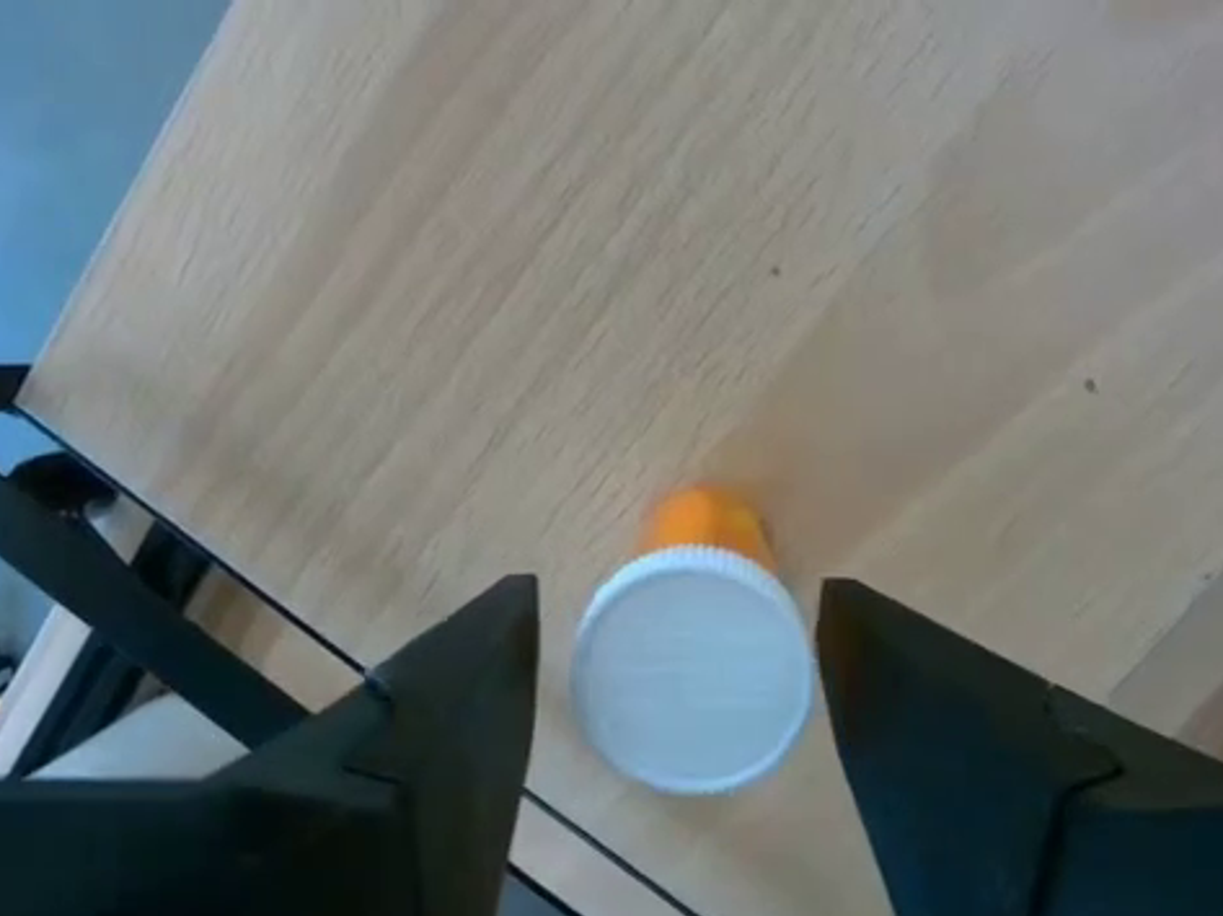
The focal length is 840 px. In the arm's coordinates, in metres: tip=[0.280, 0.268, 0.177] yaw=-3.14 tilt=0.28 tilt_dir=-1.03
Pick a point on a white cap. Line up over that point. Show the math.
White cap: at (689, 655)
Where the gripper would land: (696, 619)
Offset right in the picture ≈ 0.001 m
Offset up in the picture ≈ 0.002 m
Picture right, in the arm's axes = (cos(yaw), sin(yaw)) = (cos(-3.14), sin(-3.14)) = (-1.000, -0.002)
Picture up, in the arm's axes = (-sin(yaw), cos(yaw)) = (0.002, -1.000)
Move = offset right * picture right + offset up * picture up = 0.001 * (-1.000, -0.002) + 0.002 * (0.002, -1.000) = (-0.001, -0.002) m
Goal = tip + move = (0.280, 0.268) + (-0.001, -0.002) = (0.279, 0.266) m
Distance to move = sqrt((-0.001)^2 + (-0.002)^2) = 0.002 m
Lined up before the move (within 0.02 m)? 0.002 < 0.02, so yes
